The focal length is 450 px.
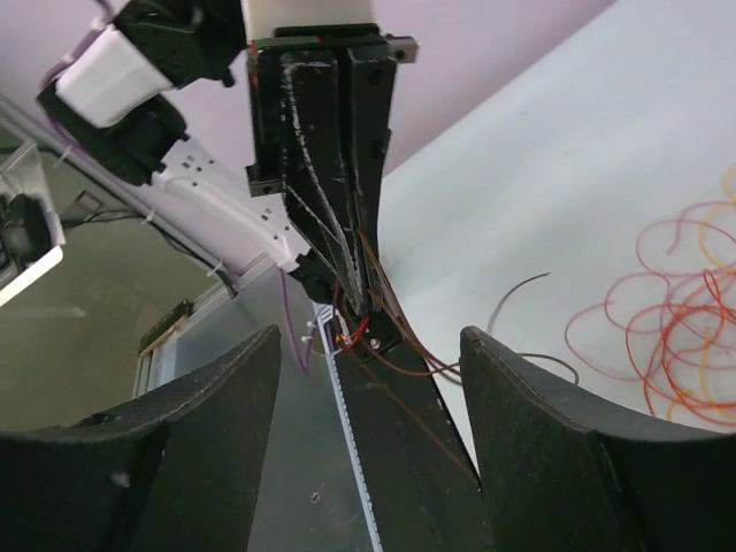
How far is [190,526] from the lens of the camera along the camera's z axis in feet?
0.253

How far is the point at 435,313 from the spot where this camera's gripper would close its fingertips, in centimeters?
45.2

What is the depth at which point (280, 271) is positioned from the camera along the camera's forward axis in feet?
2.876

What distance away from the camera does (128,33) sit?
0.961ft

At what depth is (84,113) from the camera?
423 millimetres

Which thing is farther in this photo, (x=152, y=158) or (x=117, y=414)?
(x=152, y=158)

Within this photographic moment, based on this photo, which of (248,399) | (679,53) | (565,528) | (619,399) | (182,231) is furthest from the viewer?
(182,231)

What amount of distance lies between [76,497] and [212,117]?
31.32 inches

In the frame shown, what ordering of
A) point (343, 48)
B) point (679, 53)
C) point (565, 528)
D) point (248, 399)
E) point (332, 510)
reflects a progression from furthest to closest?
point (679, 53) > point (332, 510) > point (343, 48) > point (248, 399) > point (565, 528)

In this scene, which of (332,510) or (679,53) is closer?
(332,510)

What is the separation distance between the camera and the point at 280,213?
1.816ft

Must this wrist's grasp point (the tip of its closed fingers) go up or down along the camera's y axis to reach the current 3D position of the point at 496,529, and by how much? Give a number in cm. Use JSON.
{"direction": "down", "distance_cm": 4.3}

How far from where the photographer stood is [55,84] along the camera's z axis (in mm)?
406

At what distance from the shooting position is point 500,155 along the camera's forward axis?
2.274ft

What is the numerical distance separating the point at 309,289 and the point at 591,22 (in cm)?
65.8

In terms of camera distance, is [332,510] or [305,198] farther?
[332,510]

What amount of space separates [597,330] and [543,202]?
0.672ft

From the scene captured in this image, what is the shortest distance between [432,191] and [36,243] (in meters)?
0.597

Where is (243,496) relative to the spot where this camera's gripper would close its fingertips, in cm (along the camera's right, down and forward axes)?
(-2.9, 3.4, -4.5)

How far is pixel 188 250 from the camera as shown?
871 millimetres

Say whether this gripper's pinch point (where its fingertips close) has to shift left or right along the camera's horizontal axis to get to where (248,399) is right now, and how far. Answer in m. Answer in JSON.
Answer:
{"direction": "left", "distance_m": 0.029}

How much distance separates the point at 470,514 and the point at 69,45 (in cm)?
81.1

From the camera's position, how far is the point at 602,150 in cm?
58.4

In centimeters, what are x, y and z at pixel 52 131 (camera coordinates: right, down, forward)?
(-49.3, -22.7, 68.3)

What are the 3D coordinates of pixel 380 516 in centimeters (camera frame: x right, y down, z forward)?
(0.7, 25.1, 47.1)

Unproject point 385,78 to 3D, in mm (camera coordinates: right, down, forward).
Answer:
(6, -91, 204)

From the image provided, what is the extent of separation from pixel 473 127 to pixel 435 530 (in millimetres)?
626
